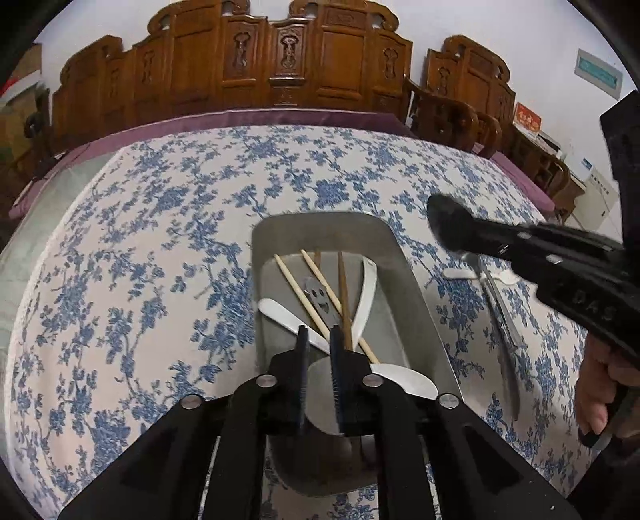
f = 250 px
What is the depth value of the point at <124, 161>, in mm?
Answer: 360 mm
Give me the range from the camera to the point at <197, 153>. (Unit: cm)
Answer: 37.6 cm
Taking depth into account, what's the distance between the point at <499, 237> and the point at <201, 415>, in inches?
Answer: 5.8 in
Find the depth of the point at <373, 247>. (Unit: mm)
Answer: 241 mm
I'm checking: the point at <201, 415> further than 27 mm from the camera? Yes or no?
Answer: yes
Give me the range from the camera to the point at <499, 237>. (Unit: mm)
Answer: 100 mm
